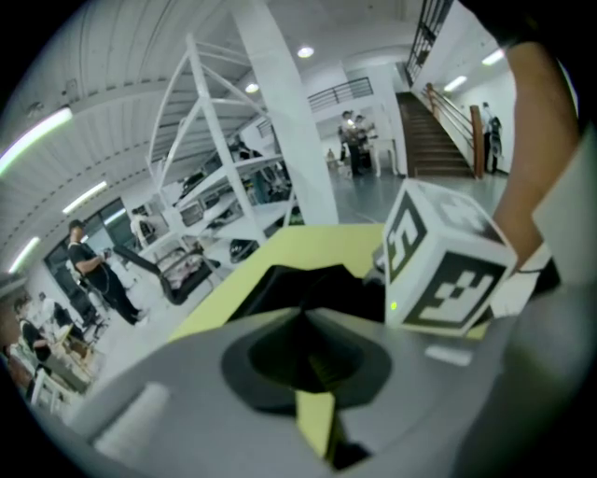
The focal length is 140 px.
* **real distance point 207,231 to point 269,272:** 1120 mm.
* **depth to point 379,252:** 130 mm.
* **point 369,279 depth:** 171 mm.
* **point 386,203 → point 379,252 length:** 1722 mm.
